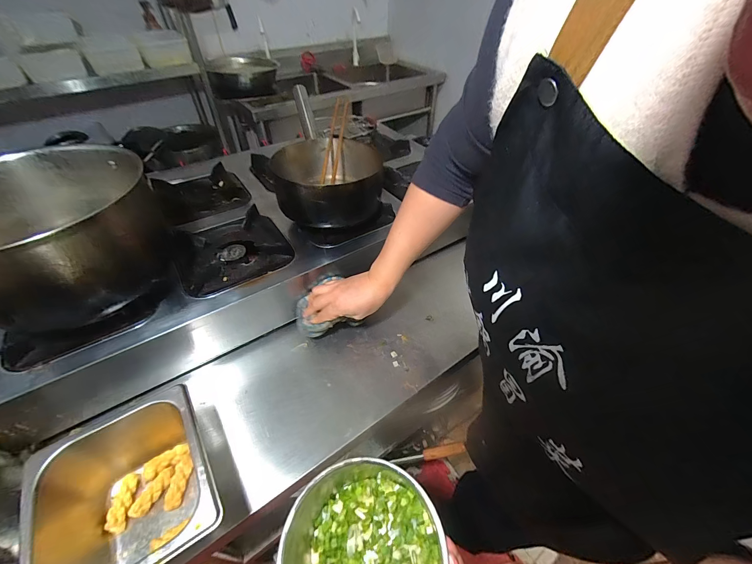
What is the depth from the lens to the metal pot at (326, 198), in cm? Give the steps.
Opposite edges: (273, 183), (383, 183)
Real span across the line of sight ≈ 20.9 cm
Span in pixels = 383 − 273 = 110 px
Focal length ≈ 320 px
Depth = focal length × real span / span in pixels = 320 × 20.9 / 110 = 60.8 cm
